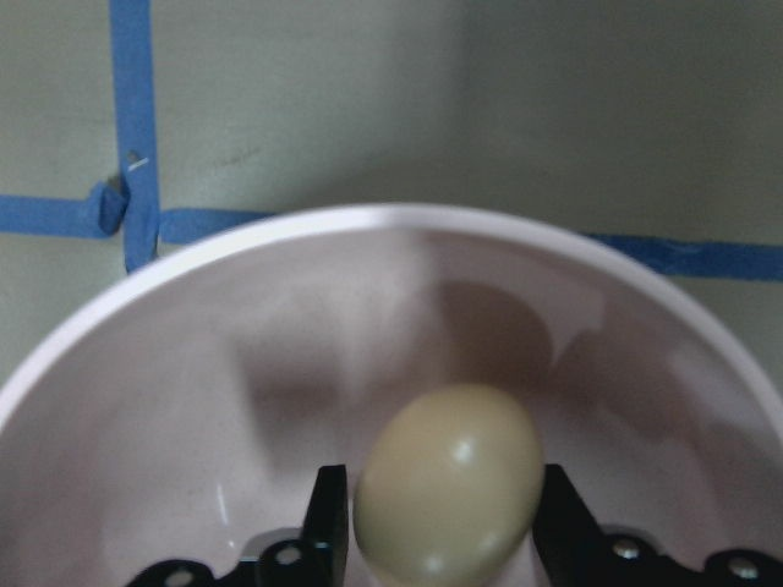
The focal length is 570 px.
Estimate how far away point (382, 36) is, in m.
0.14
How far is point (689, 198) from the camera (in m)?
0.15
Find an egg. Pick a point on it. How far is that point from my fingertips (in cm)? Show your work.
Where the fingertips would meet: pixel (438, 499), depth ≈ 16.0 cm
Egg: pixel (449, 483), depth ≈ 12.9 cm
Forward = object depth - fingertip depth = 12.9 - 16.0 = -3.1 cm
Right of the fingertips ≈ 0.0 cm
Down from the fingertips ≈ -1.5 cm
Straight-line distance = sqrt(forward^2 + right^2 + down^2) = sqrt((-3.1)^2 + 0.0^2 + (-1.5)^2) = 3.4 cm
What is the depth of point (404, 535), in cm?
13.1
